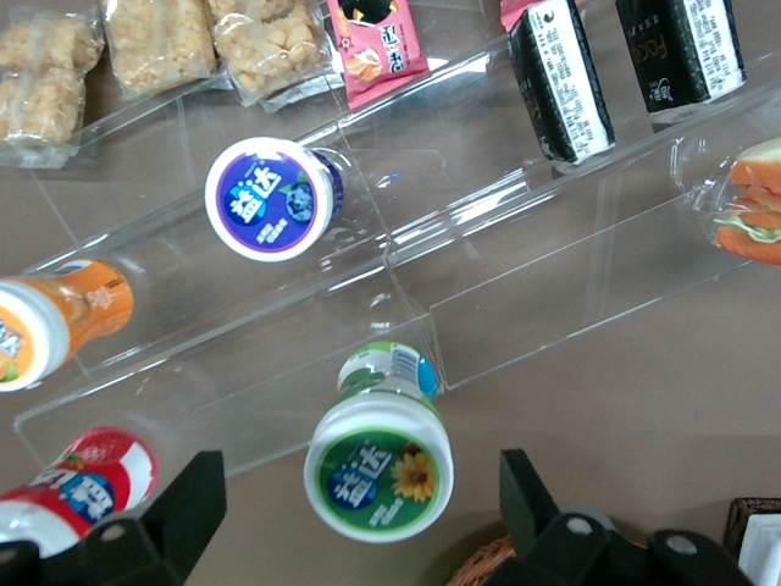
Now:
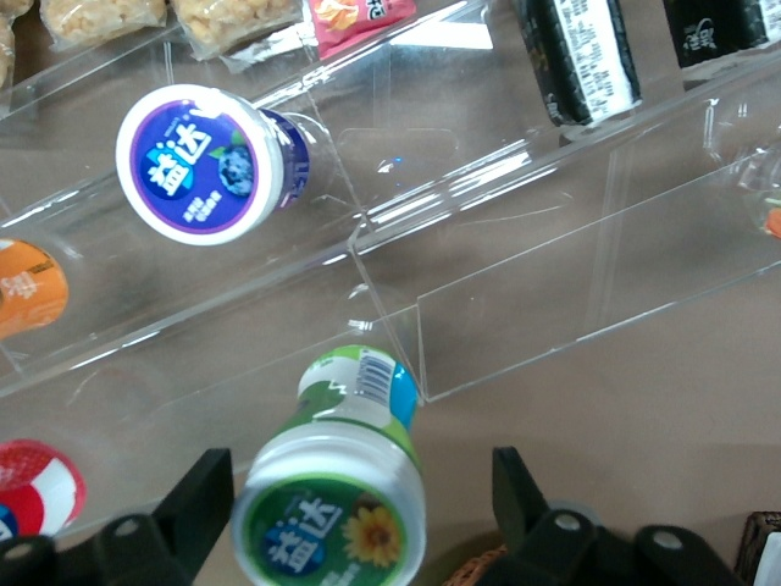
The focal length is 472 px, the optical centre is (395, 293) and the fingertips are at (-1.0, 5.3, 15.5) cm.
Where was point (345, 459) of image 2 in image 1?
[393, 416]
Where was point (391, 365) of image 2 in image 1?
[416, 356]
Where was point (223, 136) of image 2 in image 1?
[291, 176]
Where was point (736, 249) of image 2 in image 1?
[695, 259]
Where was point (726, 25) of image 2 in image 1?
[679, 84]
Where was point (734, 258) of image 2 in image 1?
[694, 266]
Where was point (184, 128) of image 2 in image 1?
[260, 170]
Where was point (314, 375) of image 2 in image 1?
[354, 365]
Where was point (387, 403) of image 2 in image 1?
[417, 383]
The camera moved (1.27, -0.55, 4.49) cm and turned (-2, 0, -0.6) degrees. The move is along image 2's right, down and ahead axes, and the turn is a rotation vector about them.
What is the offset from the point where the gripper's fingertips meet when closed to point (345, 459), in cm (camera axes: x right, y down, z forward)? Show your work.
Same point in image 1: (393, 416)
Lens distortion: small
With the camera's turn undone = (393, 416) rotated by (2, 0, 0.6) degrees = (392, 399)
Parallax in y = 399 − 459 = -60 px
Pixels from centre = 399 − 293 = 106 px
Depth = (focal length × move down − pixels from centre × move ahead) ÷ parallax = (472 × (-0.55) − 106 × 4.49) ÷ (-60) = (-259.6 − 475.94) ÷ (-60) = -735.54 ÷ (-60) = 12.3 cm
Right of the camera = (x − centre x) × depth ÷ focal length = (345 − 395) × 12.3 ÷ 472 = -1.3 cm
Down from the camera = (y − centre y) × depth ÷ focal length = (459 − 293) × 12.3 ÷ 472 = 4.3 cm
Offset = (right, down, depth) − fingertips = (-1.3, 4.3, 12.3) − (-1.0, 5.3, 15.5) = (-0.3, -1.0, -3.2) cm
Between the fingers? maybe
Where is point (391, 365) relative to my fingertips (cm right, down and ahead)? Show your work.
Same point in image 1: (416, 356)
Lens distortion: small
With the camera's turn undone = (416, 356) rotated by (2, 0, 0.6) degrees = (415, 340)
Parallax in y = 340 − 365 = -25 px
Pixels from centre = 340 − 293 = 47 px
Depth = (focal length × move down − pixels from centre × move ahead) ÷ parallax = (472 × (-0.55) − 47 × 4.49) ÷ (-25) = (-259.6 − 211.03) ÷ (-25) = -470.63 ÷ (-25) = 18.8 cm
Right of the camera = (x − centre x) × depth ÷ focal length = (391 − 395) × 18.8 ÷ 472 = -0.2 cm
Down from the camera = (y − centre y) × depth ÷ focal length = (365 − 293) × 18.8 ÷ 472 = 2.9 cm
Offset = (right, down, depth) − fingertips = (-0.2, 2.9, 18.8) − (-1.0, 5.3, 15.5) = (0.8, -2.4, 3.3) cm
Between the fingers? no
